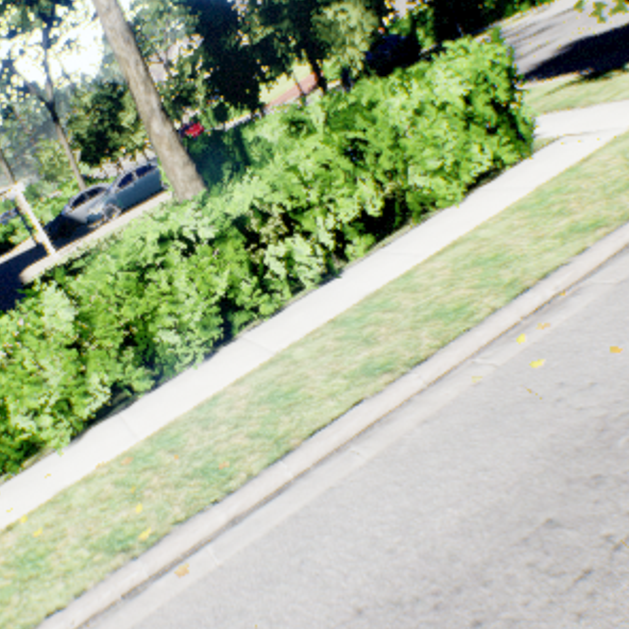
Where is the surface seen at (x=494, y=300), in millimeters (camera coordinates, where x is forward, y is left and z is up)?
(6623, -1593, 153)

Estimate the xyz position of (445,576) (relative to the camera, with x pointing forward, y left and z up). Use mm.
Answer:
(4061, -687, -1450)

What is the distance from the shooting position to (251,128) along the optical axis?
17.5 meters

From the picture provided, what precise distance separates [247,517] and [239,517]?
0.08 metres

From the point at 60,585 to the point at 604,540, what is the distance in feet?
12.6

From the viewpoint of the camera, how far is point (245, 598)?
4.51m

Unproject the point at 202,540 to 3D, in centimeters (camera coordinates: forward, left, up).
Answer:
(523, 88, -171)

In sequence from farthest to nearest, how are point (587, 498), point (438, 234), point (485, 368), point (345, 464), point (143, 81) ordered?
point (143, 81), point (438, 234), point (485, 368), point (345, 464), point (587, 498)

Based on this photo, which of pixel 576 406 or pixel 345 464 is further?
pixel 345 464

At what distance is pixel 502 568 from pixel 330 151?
6138 mm

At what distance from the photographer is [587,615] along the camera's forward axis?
3.54 metres

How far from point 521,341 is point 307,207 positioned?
459cm

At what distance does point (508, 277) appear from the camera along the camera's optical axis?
6941mm

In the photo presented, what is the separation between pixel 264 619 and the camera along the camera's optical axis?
428 cm

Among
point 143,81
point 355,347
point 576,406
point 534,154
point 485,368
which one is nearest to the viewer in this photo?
point 576,406

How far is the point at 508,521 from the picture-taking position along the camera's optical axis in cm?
426

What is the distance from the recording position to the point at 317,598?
4.27 metres

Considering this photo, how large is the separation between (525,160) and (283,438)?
20.7 feet

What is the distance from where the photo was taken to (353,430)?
18.7 feet

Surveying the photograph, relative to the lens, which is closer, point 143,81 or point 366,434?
point 366,434

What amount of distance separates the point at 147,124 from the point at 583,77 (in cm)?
858

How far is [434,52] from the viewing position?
31258 mm

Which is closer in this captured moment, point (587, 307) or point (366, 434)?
point (366, 434)
